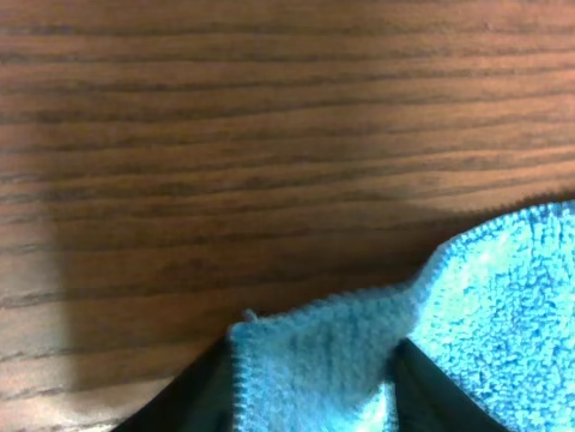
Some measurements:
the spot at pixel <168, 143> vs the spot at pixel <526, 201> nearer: The spot at pixel <168, 143>.
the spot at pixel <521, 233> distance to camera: 10 centimetres.
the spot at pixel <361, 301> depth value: 10 centimetres.
